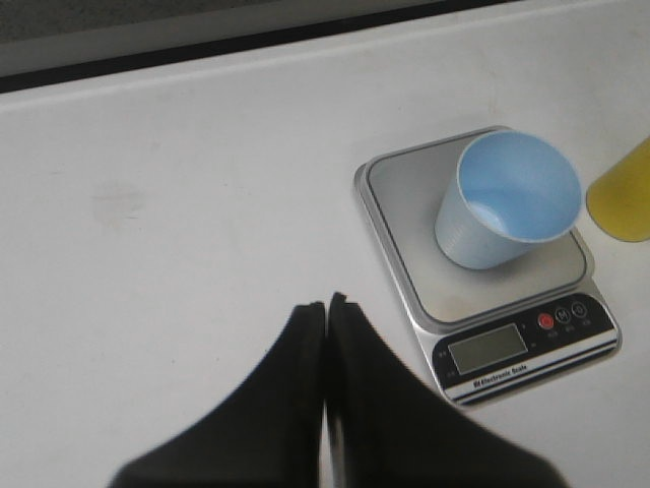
- Next: pixel (366,210) or pixel (270,398), which is closer to the camera?
- pixel (270,398)
- Which one is closer up, pixel (625,315) or pixel (396,376)?
- pixel (396,376)
- Estimate how far from the lens pixel (513,209) is. No need to be exact.
- 0.35 meters
- I'm trying to figure out if pixel (49,431) or pixel (294,44) is closer to the camera. Which?
- pixel (49,431)
- How far are pixel (270,398) and pixel (49,431) from each other? No need to be exact.
- 0.32 meters
